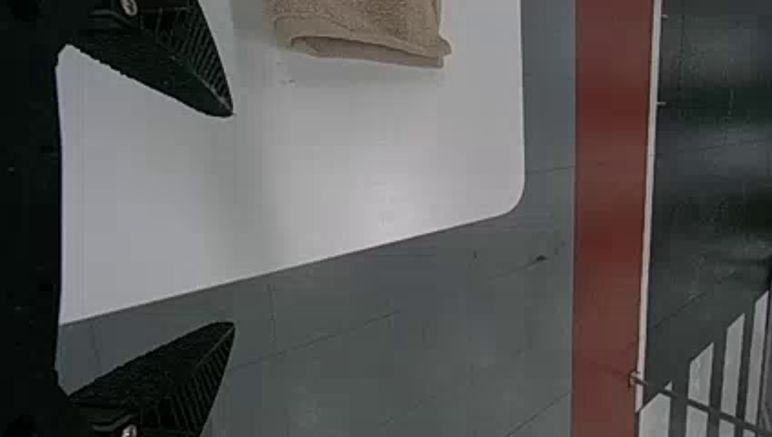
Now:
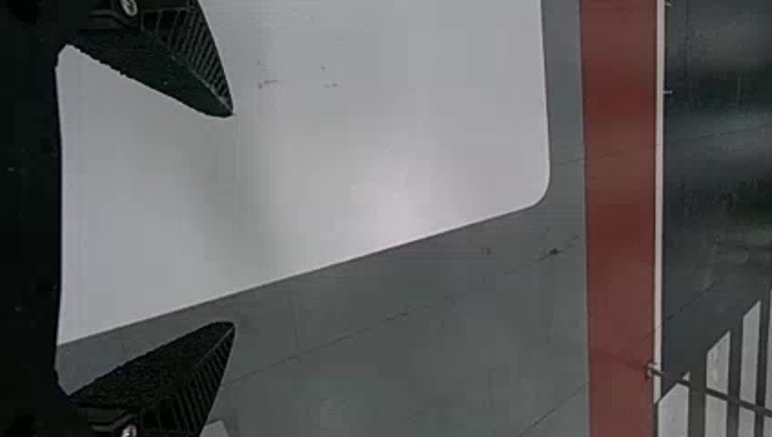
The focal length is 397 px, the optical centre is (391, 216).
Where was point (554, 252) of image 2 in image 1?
[541, 258]
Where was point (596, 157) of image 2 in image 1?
[587, 165]
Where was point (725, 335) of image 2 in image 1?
[708, 347]
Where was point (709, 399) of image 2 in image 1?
[690, 410]
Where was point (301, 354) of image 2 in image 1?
[280, 352]
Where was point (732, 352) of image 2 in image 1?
[715, 363]
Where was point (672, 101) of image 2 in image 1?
[665, 112]
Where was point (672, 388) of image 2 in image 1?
[654, 398]
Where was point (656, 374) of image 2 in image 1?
[638, 383]
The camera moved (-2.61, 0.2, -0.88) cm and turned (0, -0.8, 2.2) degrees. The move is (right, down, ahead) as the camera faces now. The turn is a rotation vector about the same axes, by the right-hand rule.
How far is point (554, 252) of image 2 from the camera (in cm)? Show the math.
Match in image 1: (541, 258)
Lens distortion: small
With the camera's turn undone = (541, 258) rotated by (0, 0.8, -2.2) degrees = (549, 252)
Disparity in x = 549 - 554 = -5 px, too small to triangulate
Depth ≈ 186.1 cm
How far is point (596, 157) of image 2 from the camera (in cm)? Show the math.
Match in image 1: (587, 165)
Lens distortion: small
With the camera's turn undone = (587, 165) rotated by (0, 0.8, -2.2) degrees = (592, 157)
Disparity in x = 592 - 596 = -4 px, too small to triangulate
Depth ≈ 202.1 cm
